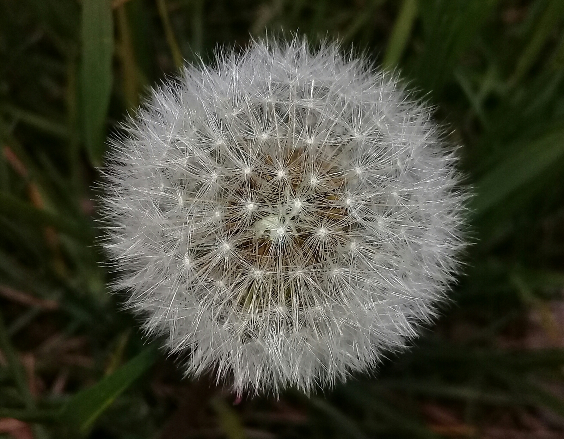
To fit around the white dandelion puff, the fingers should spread 1.8 inches.
